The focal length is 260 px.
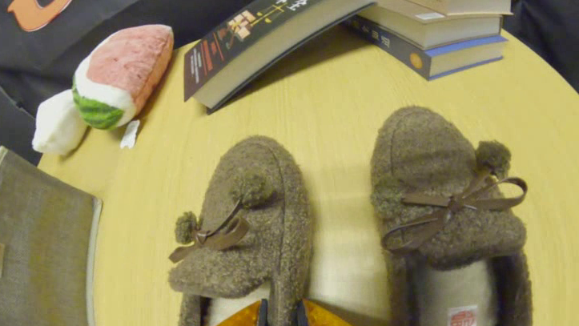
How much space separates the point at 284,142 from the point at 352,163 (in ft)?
0.238

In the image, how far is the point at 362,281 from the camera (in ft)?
0.495

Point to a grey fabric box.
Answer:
(32, 258)

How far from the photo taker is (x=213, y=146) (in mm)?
277

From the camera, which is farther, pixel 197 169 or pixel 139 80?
pixel 139 80

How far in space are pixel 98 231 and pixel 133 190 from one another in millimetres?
83

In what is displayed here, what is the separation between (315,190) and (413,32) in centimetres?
22.4

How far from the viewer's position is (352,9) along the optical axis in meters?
0.241

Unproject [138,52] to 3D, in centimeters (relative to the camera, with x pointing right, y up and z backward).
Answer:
(-25.8, 22.8, -34.8)

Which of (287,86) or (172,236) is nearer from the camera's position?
(172,236)

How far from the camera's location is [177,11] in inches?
19.35

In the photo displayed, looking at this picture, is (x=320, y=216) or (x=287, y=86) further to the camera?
(x=287, y=86)

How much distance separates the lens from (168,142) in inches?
12.28

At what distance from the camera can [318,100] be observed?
27.8 centimetres

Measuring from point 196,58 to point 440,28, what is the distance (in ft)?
1.076

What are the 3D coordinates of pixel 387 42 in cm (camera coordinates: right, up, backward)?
(12.6, 18.6, -28.7)

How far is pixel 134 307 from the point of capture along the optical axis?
6.98 inches

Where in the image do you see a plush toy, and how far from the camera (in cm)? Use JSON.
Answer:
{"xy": [116, 78], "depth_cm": 30.3}

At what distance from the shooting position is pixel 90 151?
0.394 meters

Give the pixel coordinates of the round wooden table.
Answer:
[572,162]
